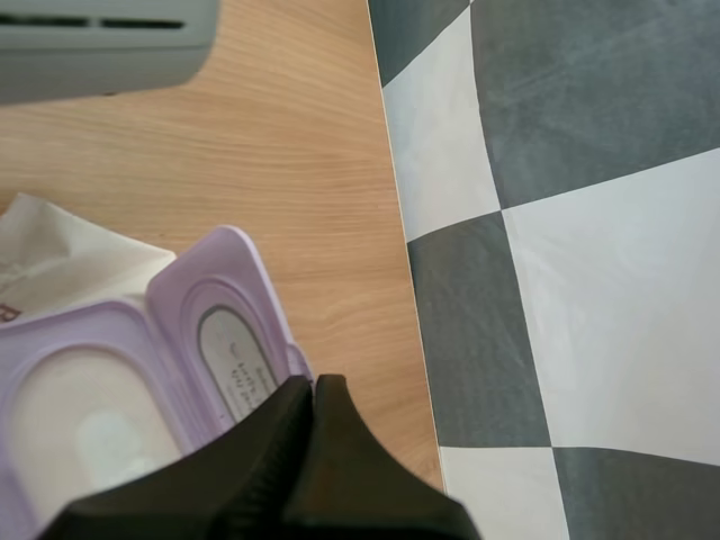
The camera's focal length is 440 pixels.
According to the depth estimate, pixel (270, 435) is 0.08 m from the camera.
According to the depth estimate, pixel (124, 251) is 0.18 m from the camera.
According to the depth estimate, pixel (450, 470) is 0.29 m from the camera.
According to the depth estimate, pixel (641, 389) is 0.24 m from the camera.
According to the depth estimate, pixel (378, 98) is 0.30 m from the camera.
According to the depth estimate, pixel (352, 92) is 0.29 m from the camera.
